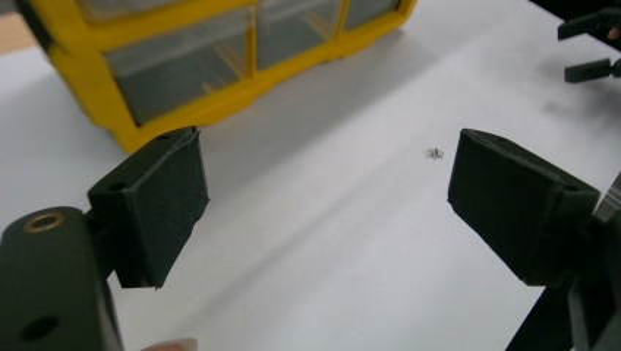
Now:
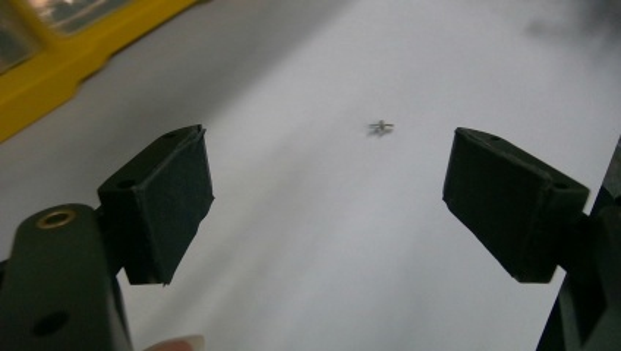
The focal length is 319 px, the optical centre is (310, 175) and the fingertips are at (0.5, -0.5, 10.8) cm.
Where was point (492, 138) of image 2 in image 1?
[499, 139]
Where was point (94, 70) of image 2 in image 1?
[263, 93]
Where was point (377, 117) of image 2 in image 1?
[433, 145]
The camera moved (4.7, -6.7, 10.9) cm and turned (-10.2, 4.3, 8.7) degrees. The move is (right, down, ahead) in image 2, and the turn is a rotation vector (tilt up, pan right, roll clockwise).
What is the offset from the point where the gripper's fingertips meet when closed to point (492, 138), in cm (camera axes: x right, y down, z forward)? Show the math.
Match in image 1: (499, 139)
Lens distortion: small
With the camera's turn undone = (499, 139) rotated by (10.2, -4.3, -8.7) degrees = (464, 56)
Parallax in y = 56 − 138 = -82 px
Pixels from centre = 56 − 175 = -119 px
Depth = (focal length × move down − pixels from centre × move ahead) ÷ parallax = (319 × (-6.7) − (-119) × 10.9) ÷ (-82) = (-2137.3 − (-1297.1)) ÷ (-82) = -840.2 ÷ (-82) = 10.2 cm
Right of the camera = (x − centre x) × depth ÷ focal length = (492 − 310) × 10.2 ÷ 319 = 5.8 cm
Down from the camera = (y − centre y) × depth ÷ focal length = (138 − 175) × 10.2 ÷ 319 = -1.2 cm
Offset = (right, down, depth) − fingertips = (5.8, -1.2, 10.2) − (0.5, -0.5, 10.8) = (5.3, -0.7, -0.6) cm
If I closed now, would that point be between the fingertips? no
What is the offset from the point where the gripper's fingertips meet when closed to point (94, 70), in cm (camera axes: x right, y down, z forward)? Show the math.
Match in image 1: (263, 93)
Lens distortion: small
With the camera's turn undone = (263, 93) rotated by (10.2, -4.3, -8.7) degrees = (217, 38)
Parallax in x = 217 − 94 = 123 px
Pixels from centre = 217 − 310 = -93 px
Depth = (focal length × move right − pixels from centre × move ahead) ÷ parallax = (319 × 4.7 − (-93) × 10.9) ÷ 123 = (1499.3 − (-1013.7)) ÷ 123 = 2513 ÷ 123 = 20.4 cm
Right of the camera ≈ -14.0 cm
Down from the camera ≈ -6.8 cm
Offset = (right, down, depth) − fingertips = (-14.0, -6.8, 20.4) − (0.5, -0.5, 10.8) = (-14.5, -6.3, 9.6) cm
If I closed now, would that point be between the fingertips? no
